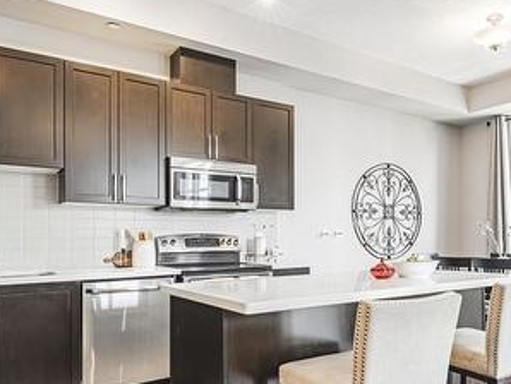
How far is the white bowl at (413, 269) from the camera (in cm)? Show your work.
Opposite edges: (396, 270), (437, 269)
Actual size ≈ 23.6 cm
Size in pixels = √((437 − 396)² + (270 − 269)²) = 41 px
Focal length ≈ 460 px
Distance from the camera = focal length × actual size ÷ size in pixels = 460 × 23.6 ÷ 41 = 264.8 cm
